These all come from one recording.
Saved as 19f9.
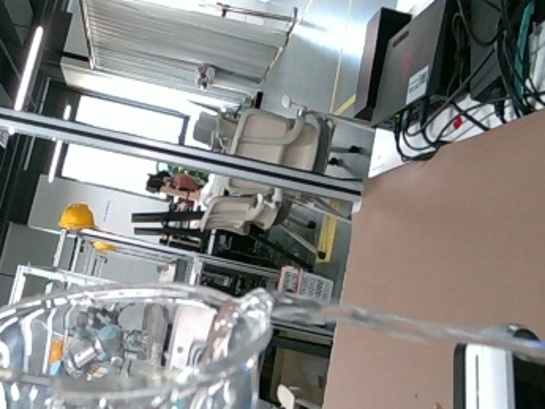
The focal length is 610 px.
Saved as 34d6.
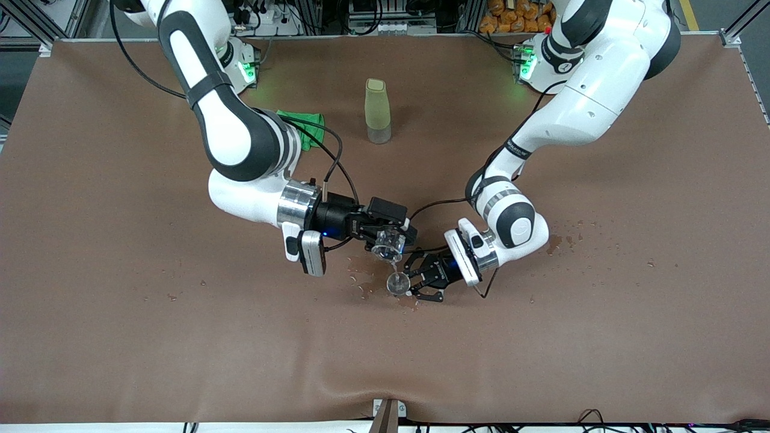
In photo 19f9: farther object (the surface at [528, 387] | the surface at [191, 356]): The surface at [528, 387]
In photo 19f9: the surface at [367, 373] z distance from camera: 112.0 cm
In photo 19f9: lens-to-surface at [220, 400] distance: 10.2 cm
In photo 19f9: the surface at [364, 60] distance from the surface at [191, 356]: 127.2 cm
